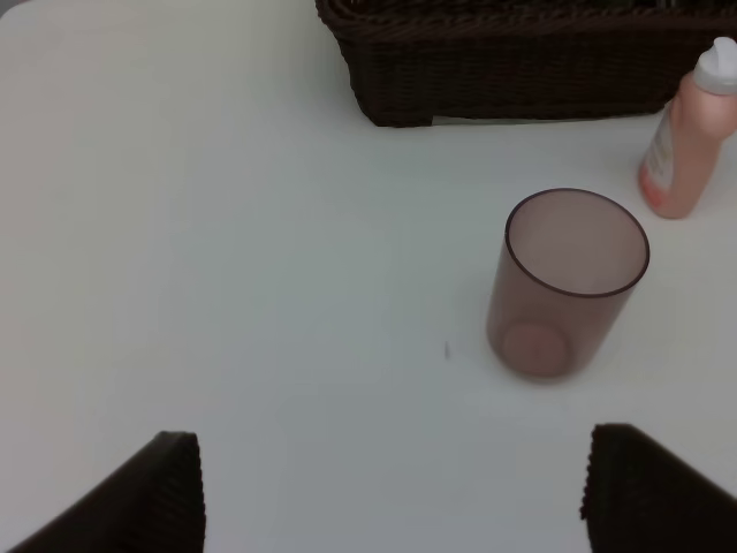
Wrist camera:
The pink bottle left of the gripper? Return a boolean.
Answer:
false
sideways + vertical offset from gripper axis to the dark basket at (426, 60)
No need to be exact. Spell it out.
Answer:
three centimetres right, three centimetres up
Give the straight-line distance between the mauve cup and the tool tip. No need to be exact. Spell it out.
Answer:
twenty-eight centimetres
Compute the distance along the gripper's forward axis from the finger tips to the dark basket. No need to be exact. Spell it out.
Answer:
thirty-nine centimetres
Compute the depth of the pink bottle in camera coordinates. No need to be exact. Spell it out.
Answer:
forty-two centimetres
